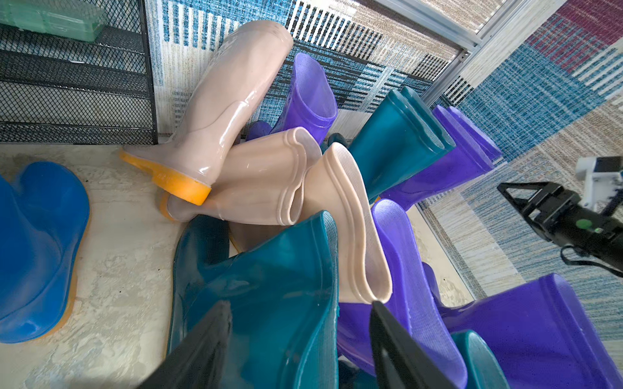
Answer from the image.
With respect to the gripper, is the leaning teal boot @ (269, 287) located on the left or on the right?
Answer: Left, I think.
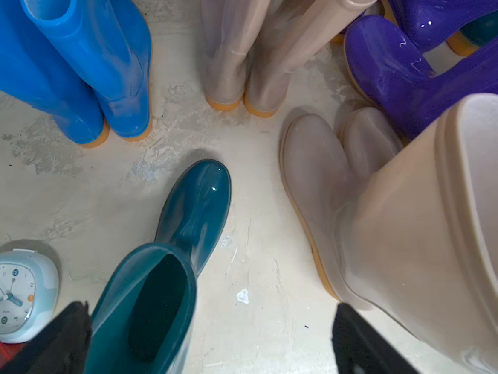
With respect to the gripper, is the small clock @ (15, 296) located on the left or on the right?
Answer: Left, I think.
